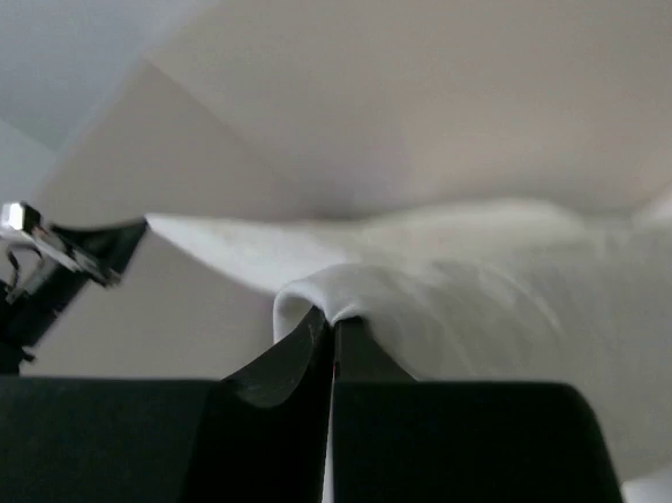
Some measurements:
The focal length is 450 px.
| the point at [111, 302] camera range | 82.9 cm |
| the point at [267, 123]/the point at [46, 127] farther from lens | the point at [46, 127] |
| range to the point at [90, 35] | 80.5 cm |
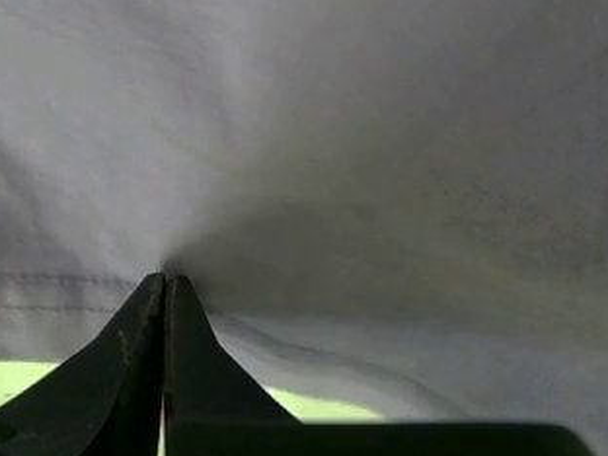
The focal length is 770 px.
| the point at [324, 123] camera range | 11.7 cm |
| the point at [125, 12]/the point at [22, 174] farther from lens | the point at [22, 174] |
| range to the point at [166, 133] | 12.8 cm |
